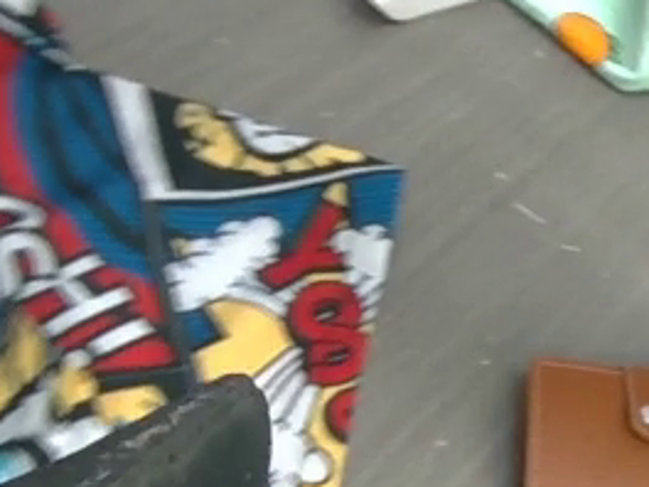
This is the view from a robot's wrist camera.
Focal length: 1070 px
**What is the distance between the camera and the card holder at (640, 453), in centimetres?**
43.1

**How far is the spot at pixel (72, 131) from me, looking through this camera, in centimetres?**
51.0

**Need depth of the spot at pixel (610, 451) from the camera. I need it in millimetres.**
431

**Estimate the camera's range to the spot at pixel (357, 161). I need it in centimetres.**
50.8

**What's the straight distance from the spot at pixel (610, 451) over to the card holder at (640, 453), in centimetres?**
1.3

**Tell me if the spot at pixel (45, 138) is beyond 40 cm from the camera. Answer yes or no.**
yes

